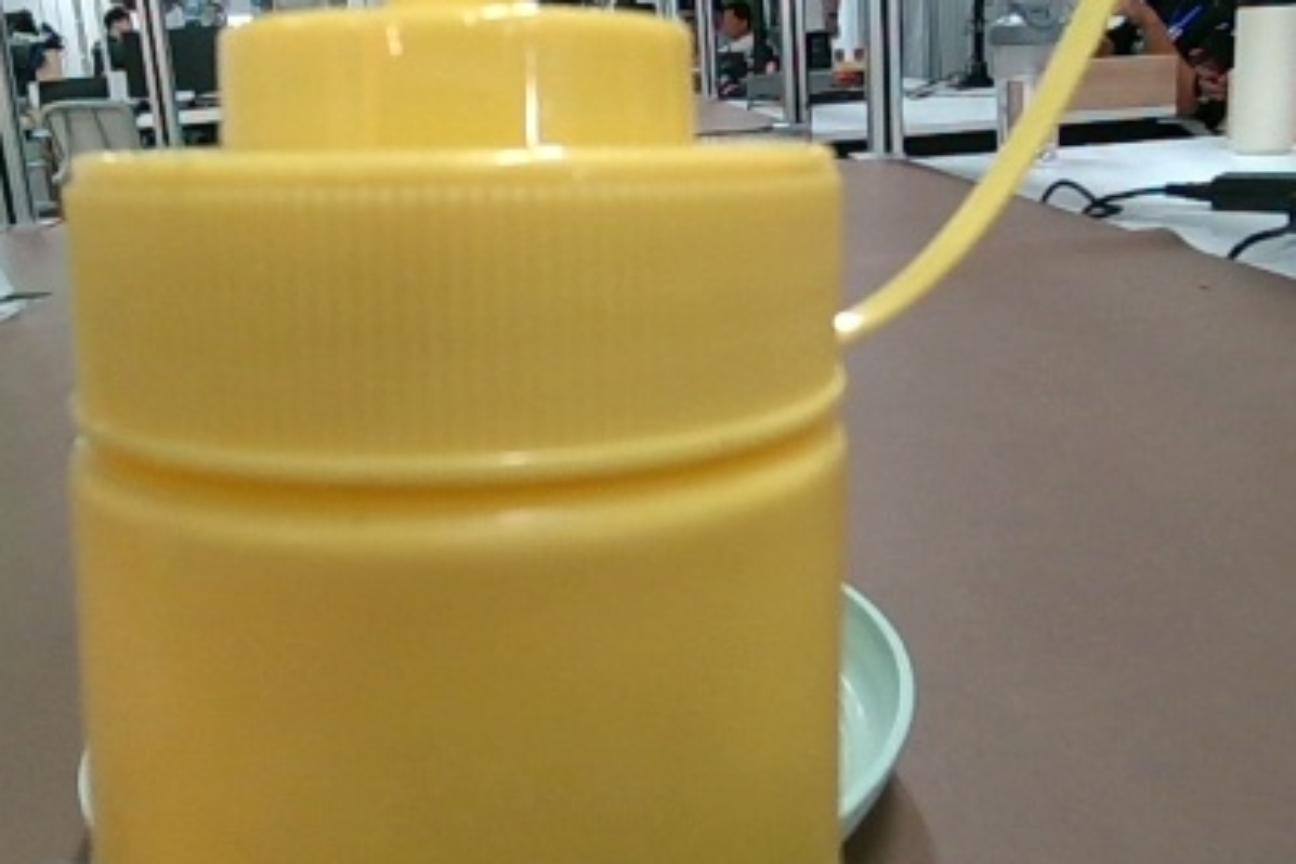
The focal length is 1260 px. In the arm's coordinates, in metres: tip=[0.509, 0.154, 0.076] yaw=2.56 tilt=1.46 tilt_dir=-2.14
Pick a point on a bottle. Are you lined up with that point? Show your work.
Bottle: pixel (462, 544)
Going straight down, the gripper lands: below the image
Offset right in the image: about 0.008 m
Offset up in the image: about -0.077 m (as if seen from straight overhead; perspective puts the point's pixel above the landing spot)
Image right, in the arm's axes = (cos(yaw), sin(yaw)) = (cos(2.56), sin(2.56)) = (-0.836, 0.549)
Image up, in the arm's axes = (-sin(yaw), cos(yaw)) = (-0.549, -0.836)
Move = offset right * image right + offset up * image up = 0.008 * (-0.836, 0.549) + (-0.077) * (-0.549, -0.836) = (0.036, 0.069) m
Goal = tip + move = (0.509, 0.154) + (0.036, 0.069) = (0.545, 0.223) m
Distance to move = sqrt(0.036^2 + 0.069^2) = 0.078 m
Lined up (within 0.02 m)? 0.078 >= 0.02, so no
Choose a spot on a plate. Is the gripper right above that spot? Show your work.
Plate: pixel (875, 703)
Going straight down, the gripper lands: below the image
Offset right in the image: about 0.072 m
Offset up in the image: about 0.130 m
Image right, in the arm's axes = (cos(yaw), sin(yaw)) = (cos(2.56), sin(2.56)) = (-0.836, 0.549)
Image up, in the arm's axes = (-sin(yaw), cos(yaw)) = (-0.549, -0.836)
Move = offset right * image right + offset up * image up = 0.072 * (-0.836, 0.549) + 0.130 * (-0.549, -0.836) = (-0.132, -0.069) m
Goal = tip + move = (0.509, 0.154) + (-0.132, -0.069) = (0.377, 0.085) m
Distance to move = sqrt((-0.132)^2 + (-0.069)^2) = 0.149 m
Lined up (within 0.02 m)? 0.149 >= 0.02, so no
